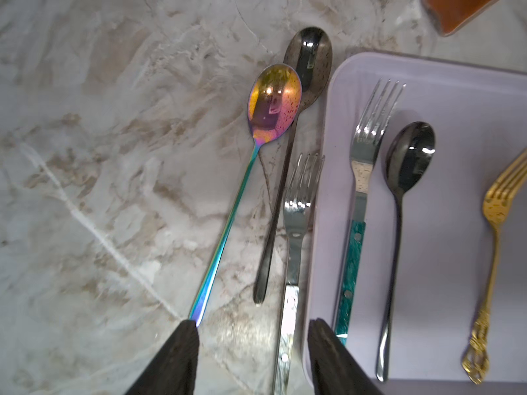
**Question:** From the viewpoint of someone looking back toward the camera, is the marble-handled fork at <296, 212> right of the black spoon at <410, 154>?
**Answer:** yes

**Question:** If the gripper shifted slightly left, as seen from its camera, would its distance to the teal-handled fork at <359, 192> become smaller or larger?
**Answer:** larger

**Question:** Between the dark spoon at <310, 59> and the black spoon at <410, 154>, which would max() with key set to pixel x return, the dark spoon at <310, 59> or the black spoon at <410, 154>?
**Answer:** the black spoon

**Question:** Does the left side of the frame lie nearer to the gold fork at <499, 205> than the right side does?
**Answer:** no

**Question:** A puck slides from the gold fork at <499, 205> horizontally toward the left border of the image. Will it go over the image's central vertical line?
**Answer:** yes

